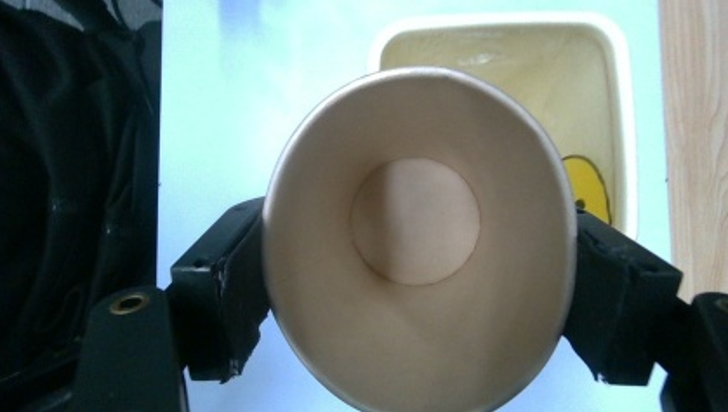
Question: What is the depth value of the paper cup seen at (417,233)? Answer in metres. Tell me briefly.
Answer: Approximately 0.156 meters.

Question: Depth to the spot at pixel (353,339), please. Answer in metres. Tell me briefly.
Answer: The camera is 0.094 meters from the spot at pixel (353,339).

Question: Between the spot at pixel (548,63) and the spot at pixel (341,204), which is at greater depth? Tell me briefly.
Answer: Farther: the spot at pixel (548,63)

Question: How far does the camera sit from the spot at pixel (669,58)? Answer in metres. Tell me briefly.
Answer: It's 0.383 meters away.

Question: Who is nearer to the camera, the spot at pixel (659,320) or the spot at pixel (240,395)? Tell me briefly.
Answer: The nearer one is the spot at pixel (659,320).

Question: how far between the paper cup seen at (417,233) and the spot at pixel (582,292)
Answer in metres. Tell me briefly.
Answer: They're about 0.082 meters apart.

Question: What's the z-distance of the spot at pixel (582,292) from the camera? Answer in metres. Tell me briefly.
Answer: Its depth is about 0.078 meters.

